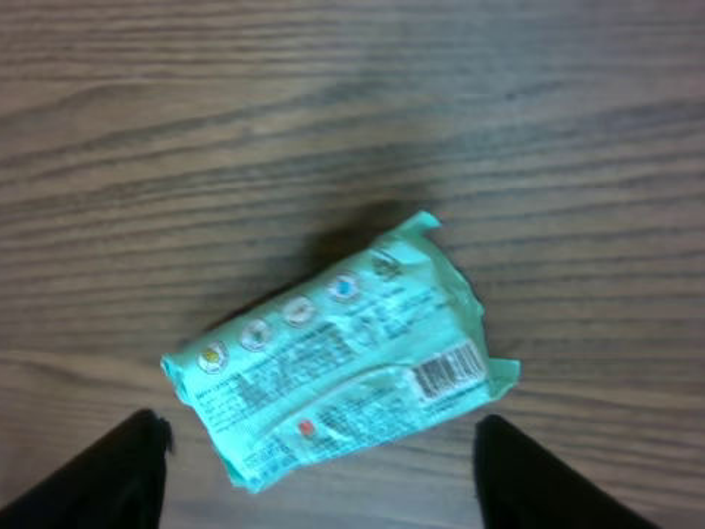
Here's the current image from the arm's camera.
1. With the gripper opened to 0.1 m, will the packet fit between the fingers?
Yes
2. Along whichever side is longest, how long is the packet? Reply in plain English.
0.12 m, roughly.
